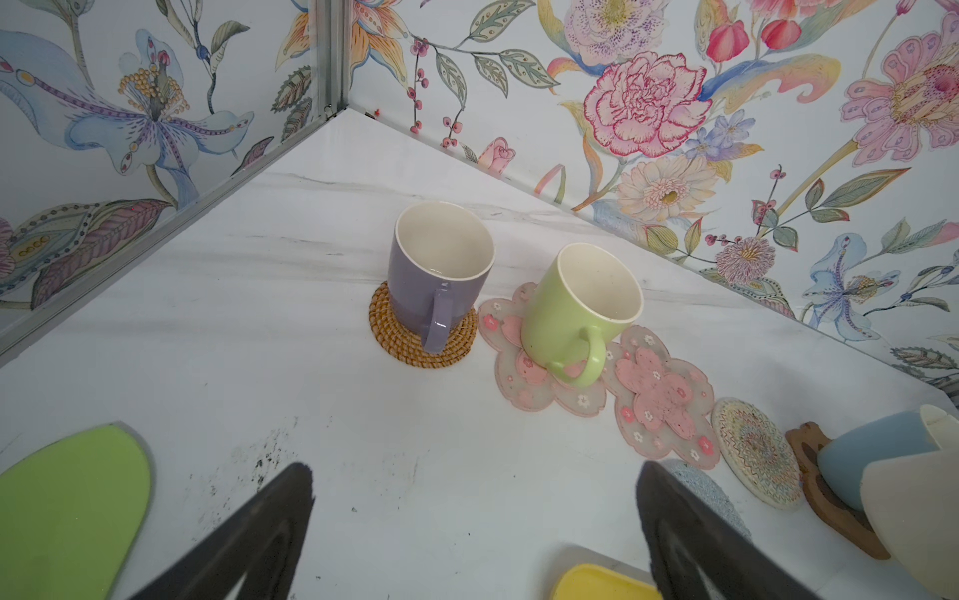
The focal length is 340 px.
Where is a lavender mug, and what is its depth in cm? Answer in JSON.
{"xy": [447, 284], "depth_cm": 25.3}
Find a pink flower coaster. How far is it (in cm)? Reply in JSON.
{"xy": [531, 388], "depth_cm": 32.9}
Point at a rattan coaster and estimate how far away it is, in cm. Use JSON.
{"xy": [397, 340], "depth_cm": 30.8}
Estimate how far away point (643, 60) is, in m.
0.44
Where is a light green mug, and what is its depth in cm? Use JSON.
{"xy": [601, 294], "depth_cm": 32.9}
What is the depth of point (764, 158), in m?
0.48
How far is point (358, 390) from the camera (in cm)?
27.7
